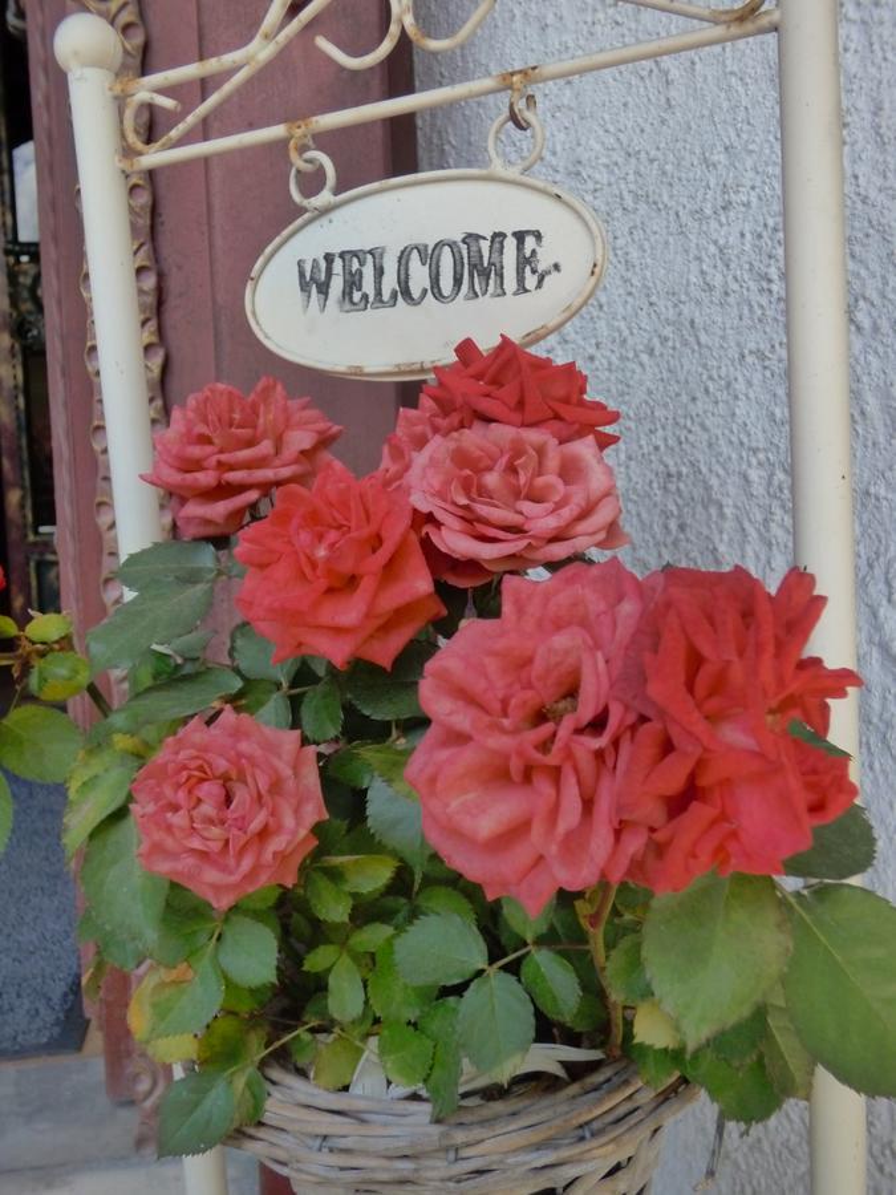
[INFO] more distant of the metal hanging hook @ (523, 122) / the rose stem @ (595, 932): the metal hanging hook
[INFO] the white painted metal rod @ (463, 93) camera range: 526 mm
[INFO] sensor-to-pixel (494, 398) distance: 471 mm
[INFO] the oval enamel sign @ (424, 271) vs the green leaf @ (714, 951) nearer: the green leaf
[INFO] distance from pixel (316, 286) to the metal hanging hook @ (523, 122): 96 mm
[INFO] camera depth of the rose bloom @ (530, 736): 375 mm
